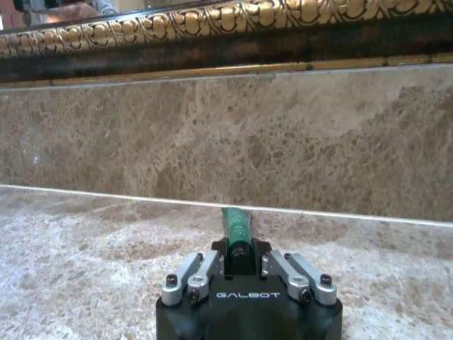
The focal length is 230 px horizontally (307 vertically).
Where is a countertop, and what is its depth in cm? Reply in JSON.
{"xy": [85, 254], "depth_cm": 24.5}
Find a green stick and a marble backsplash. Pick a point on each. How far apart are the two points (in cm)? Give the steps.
Green stick: at (236, 225), depth ~ 23.0 cm
Marble backsplash: at (226, 141), depth ~ 28.1 cm
Difference across the image ~ 6.9 cm
Depth difference = 28.1 - 23.0 = 5.1 cm
Total distance = sqrt(difference across the image**2 + depth difference**2) = sqrt(6.9**2 + 5.1**2) = 8.6 cm
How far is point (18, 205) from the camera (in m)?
0.344
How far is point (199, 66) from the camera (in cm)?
27.0
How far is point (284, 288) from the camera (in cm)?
13.4
